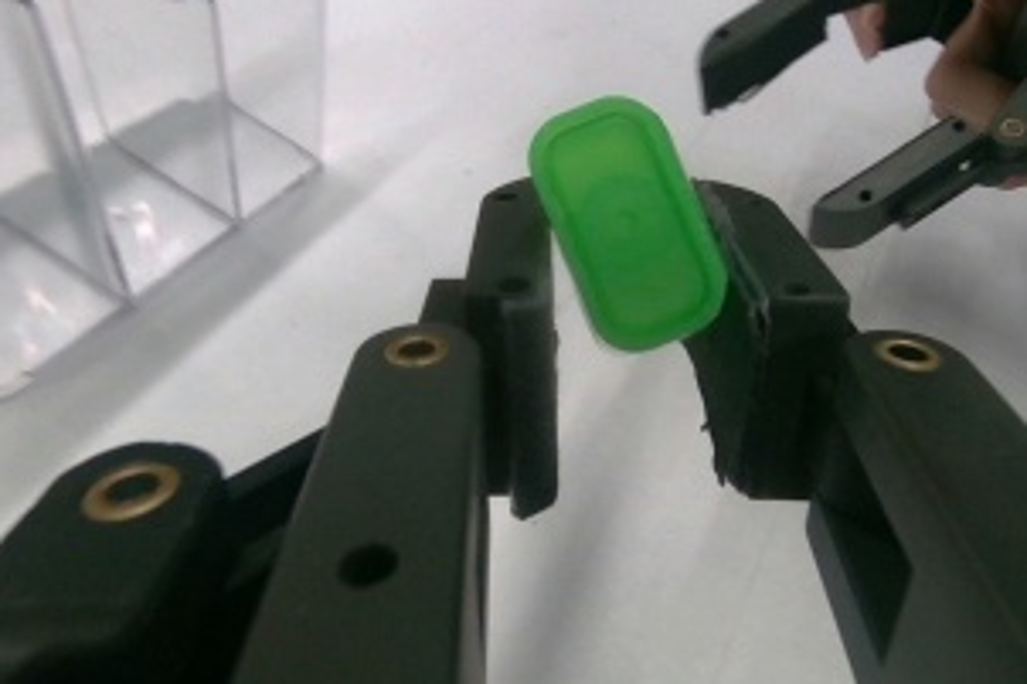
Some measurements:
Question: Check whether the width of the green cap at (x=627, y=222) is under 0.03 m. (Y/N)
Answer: Y

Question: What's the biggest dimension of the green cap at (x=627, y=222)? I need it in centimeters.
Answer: 3.1 cm

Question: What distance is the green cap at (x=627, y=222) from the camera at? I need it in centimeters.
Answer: 9.3 cm

